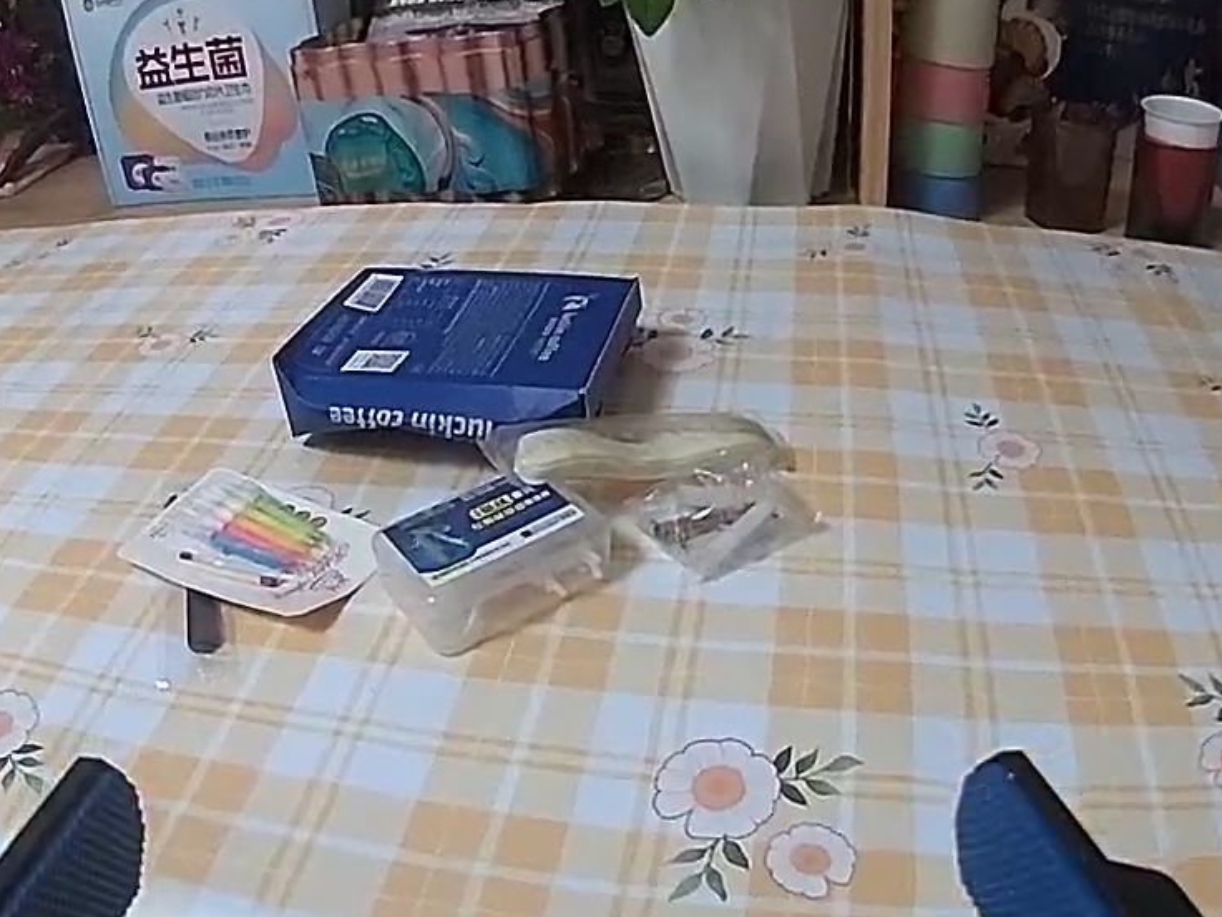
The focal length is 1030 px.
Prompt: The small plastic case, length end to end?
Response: 8.0 centimeters

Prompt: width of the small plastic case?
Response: 5.5 centimeters

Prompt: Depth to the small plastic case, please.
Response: 36.2 centimeters

